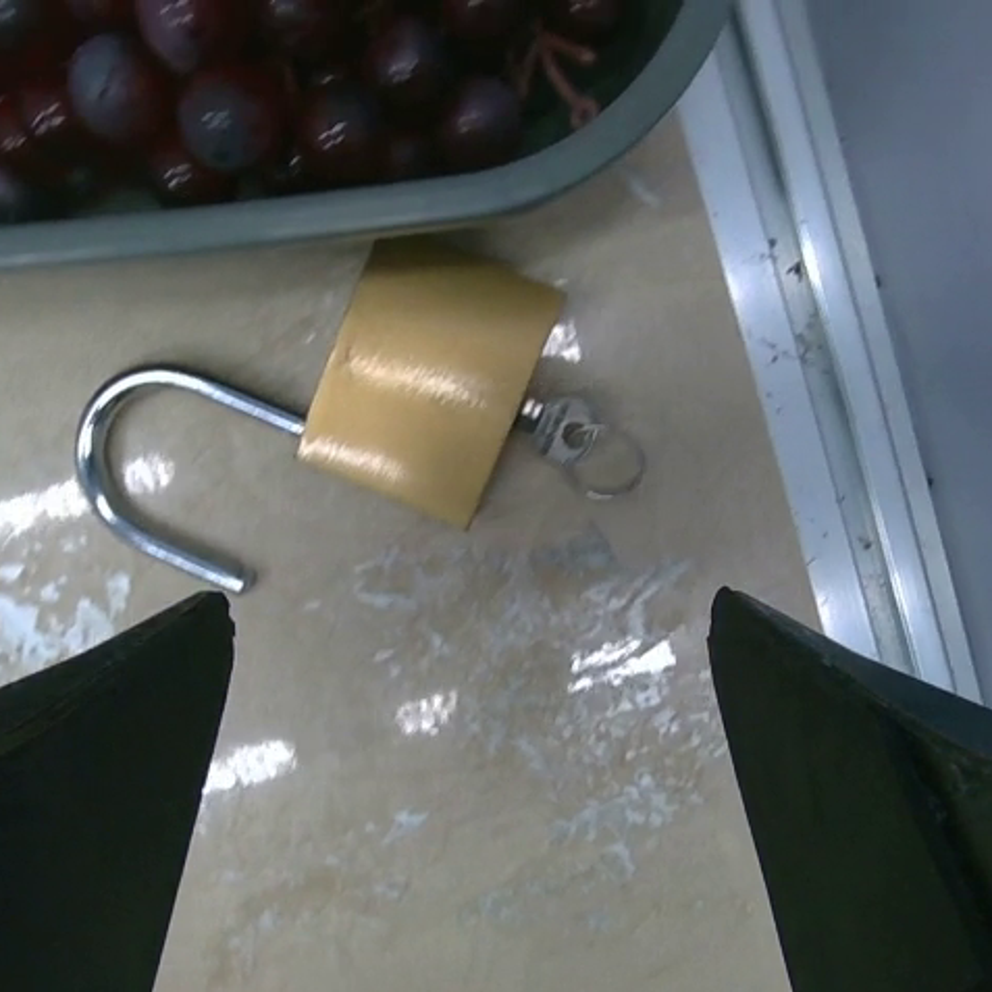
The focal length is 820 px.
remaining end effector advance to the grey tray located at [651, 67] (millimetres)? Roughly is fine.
78

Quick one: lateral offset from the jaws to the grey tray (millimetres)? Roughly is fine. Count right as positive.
34

